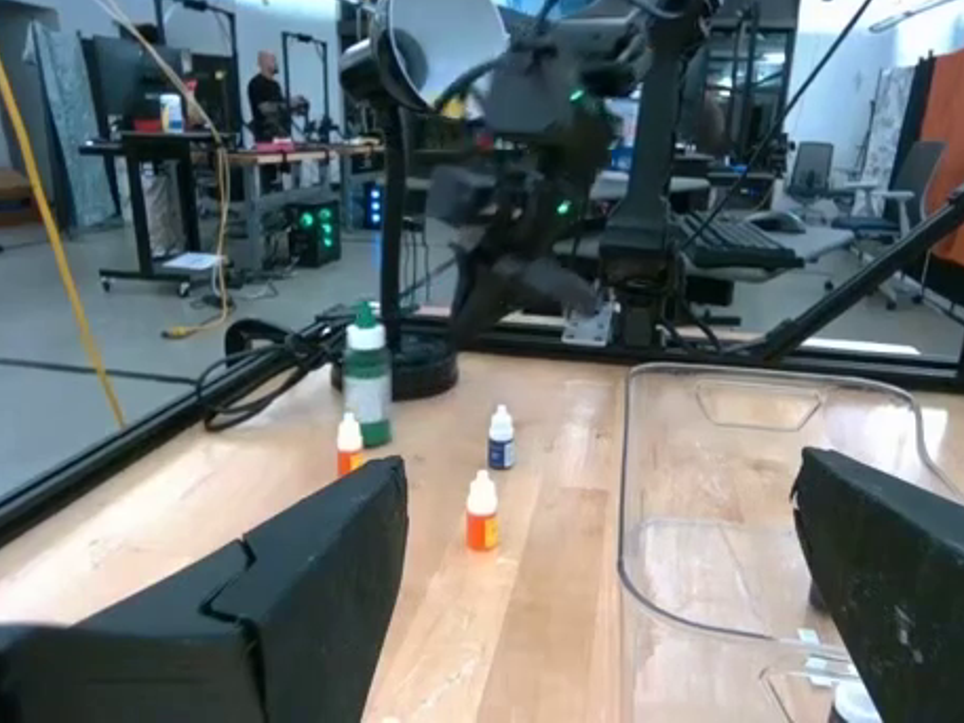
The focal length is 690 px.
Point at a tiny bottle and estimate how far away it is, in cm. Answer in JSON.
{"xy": [482, 500], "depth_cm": 43.0}
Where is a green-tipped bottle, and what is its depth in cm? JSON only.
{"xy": [365, 334], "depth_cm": 52.0}
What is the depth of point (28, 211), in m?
5.43
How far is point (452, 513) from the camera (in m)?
0.46
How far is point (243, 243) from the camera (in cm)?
448.4
